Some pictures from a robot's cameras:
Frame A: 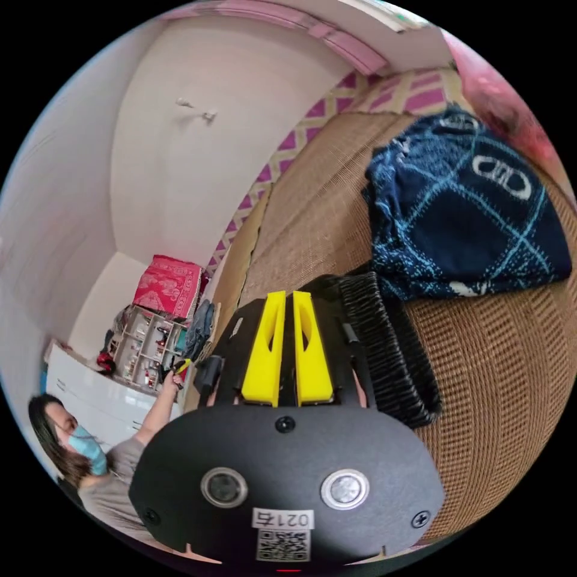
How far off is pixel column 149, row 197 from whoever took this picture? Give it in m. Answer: Approx. 1.74 m.
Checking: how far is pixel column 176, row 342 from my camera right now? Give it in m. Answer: Approx. 2.72 m.
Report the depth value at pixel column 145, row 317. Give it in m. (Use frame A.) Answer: Approx. 2.59 m.
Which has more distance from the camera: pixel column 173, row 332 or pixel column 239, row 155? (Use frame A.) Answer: Pixel column 173, row 332.
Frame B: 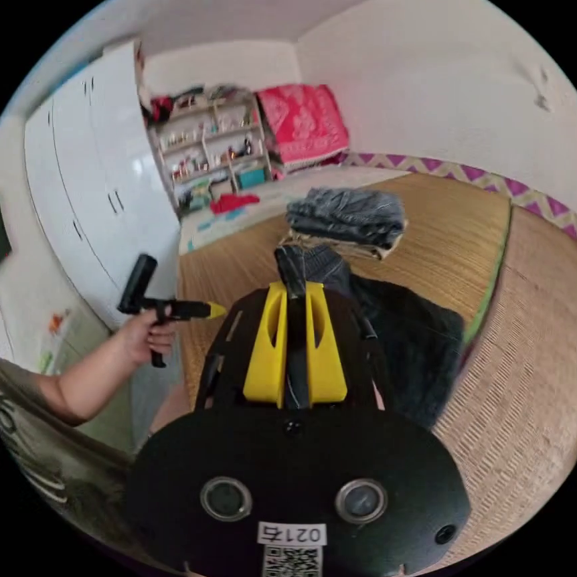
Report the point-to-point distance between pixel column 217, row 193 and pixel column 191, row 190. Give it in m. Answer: Approx. 0.37 m.
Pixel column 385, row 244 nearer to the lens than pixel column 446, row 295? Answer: No.
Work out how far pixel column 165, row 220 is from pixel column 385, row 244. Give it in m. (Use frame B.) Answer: Approx. 2.14 m.
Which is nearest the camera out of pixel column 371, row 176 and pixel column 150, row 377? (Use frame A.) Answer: Pixel column 371, row 176.
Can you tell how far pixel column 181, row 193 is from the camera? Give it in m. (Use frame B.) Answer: Approx. 2.19 m.
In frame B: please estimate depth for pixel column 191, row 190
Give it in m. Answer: Approx. 2.22 m.
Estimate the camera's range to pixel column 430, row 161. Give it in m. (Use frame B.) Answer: Approx. 1.36 m.
